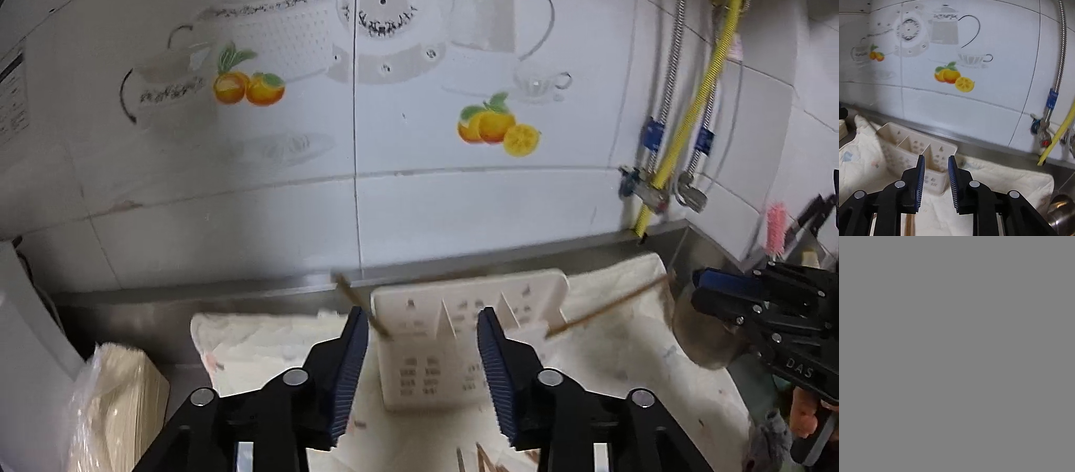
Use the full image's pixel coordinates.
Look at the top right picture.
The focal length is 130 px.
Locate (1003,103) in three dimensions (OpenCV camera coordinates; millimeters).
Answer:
(114, -35, 312)

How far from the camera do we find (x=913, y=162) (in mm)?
262

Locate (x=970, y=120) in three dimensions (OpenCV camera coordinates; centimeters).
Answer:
(3.6, 0.5, 35.4)

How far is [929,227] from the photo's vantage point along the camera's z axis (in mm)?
232

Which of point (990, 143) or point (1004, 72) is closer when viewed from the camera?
point (1004, 72)

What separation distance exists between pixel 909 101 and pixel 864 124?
0.208 m

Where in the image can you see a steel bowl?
(1065, 217)

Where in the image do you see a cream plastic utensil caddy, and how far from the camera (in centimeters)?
(904,142), 31.7 centimeters

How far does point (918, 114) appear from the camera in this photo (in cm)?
38.6

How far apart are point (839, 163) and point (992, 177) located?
51.0cm

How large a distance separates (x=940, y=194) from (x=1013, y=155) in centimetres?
22.6

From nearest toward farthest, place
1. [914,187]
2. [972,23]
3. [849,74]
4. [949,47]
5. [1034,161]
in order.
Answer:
[914,187], [972,23], [949,47], [1034,161], [849,74]

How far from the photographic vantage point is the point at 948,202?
0.992 ft

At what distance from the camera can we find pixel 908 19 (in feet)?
0.836

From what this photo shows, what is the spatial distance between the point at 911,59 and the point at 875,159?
336mm

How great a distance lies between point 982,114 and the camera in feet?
1.109

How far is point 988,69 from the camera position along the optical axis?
0.926ft

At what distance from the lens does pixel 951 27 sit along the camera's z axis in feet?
0.830

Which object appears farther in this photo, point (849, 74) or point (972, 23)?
point (849, 74)
